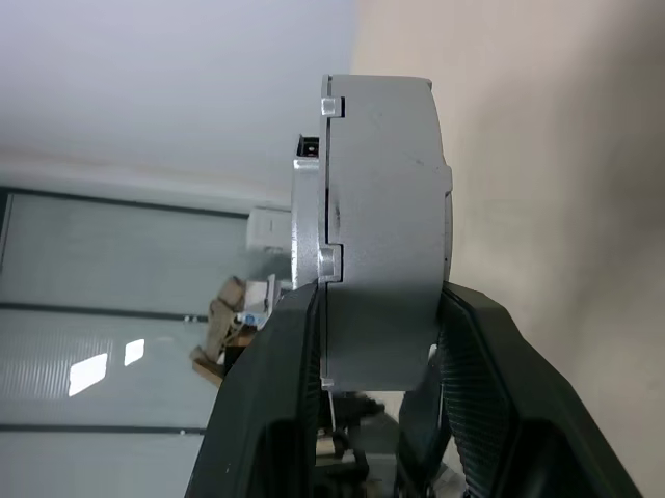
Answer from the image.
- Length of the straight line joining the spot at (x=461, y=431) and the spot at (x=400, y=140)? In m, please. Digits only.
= 0.063
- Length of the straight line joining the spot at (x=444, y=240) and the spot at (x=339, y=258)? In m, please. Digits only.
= 0.024
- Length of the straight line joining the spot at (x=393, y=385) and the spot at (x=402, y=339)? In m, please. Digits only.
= 0.015
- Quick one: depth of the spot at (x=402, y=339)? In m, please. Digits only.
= 0.096
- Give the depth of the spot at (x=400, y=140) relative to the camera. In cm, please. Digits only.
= 9.6
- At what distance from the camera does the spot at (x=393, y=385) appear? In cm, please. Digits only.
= 10.3
